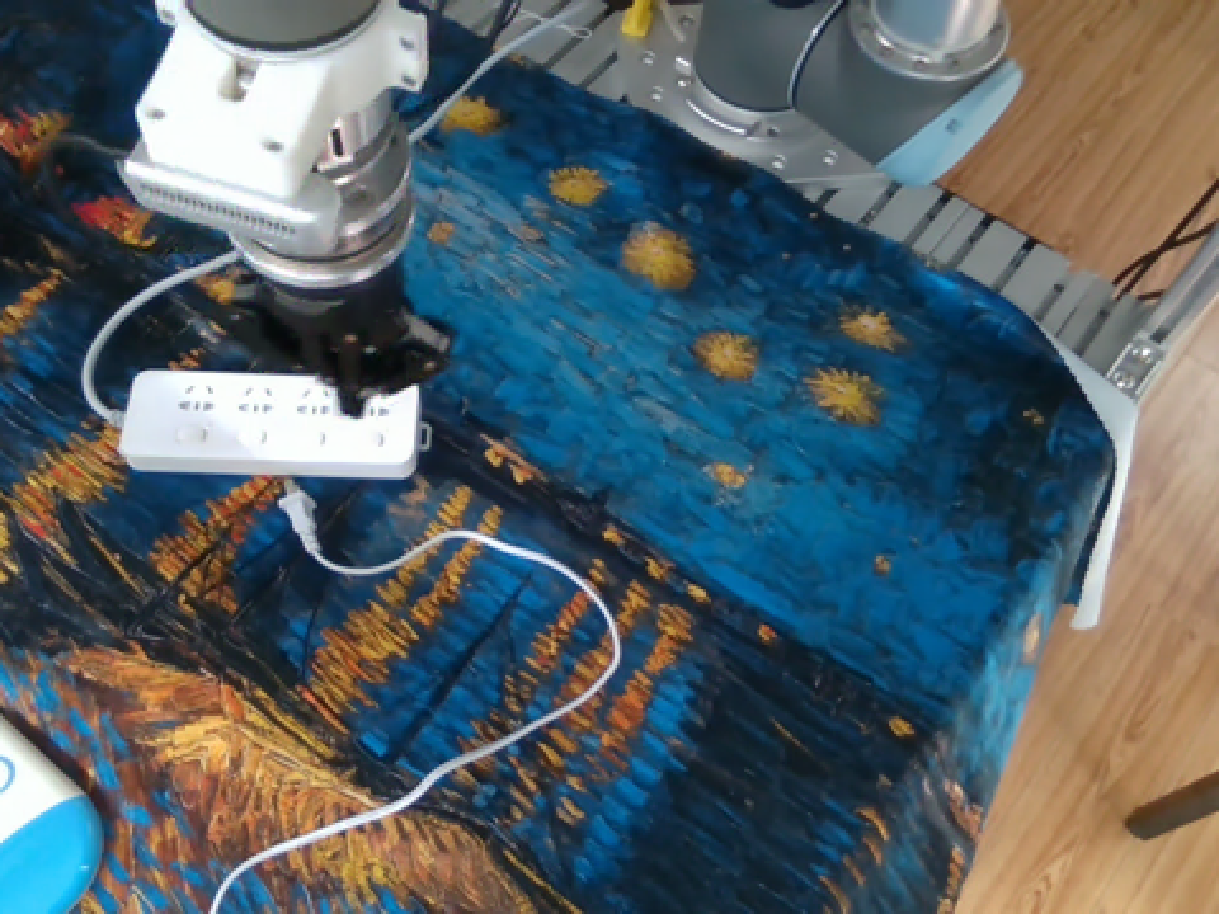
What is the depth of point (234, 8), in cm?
40.9
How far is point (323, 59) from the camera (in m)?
0.434
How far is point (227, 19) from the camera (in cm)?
41.4
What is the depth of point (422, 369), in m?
0.623
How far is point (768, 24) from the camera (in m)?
0.913
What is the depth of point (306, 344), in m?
0.628
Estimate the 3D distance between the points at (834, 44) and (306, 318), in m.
0.528
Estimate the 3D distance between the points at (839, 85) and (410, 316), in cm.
46.0
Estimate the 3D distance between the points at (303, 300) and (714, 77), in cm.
56.3
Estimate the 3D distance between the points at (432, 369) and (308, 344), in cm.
6.9
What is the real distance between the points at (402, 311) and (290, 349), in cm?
8.2
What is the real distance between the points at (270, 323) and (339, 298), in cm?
10.2
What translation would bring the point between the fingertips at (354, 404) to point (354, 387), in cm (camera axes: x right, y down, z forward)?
0.6, -0.8, -4.4
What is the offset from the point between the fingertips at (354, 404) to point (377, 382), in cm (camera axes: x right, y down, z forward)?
2.1, -1.0, -5.6
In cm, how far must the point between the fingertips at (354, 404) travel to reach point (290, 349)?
6.7
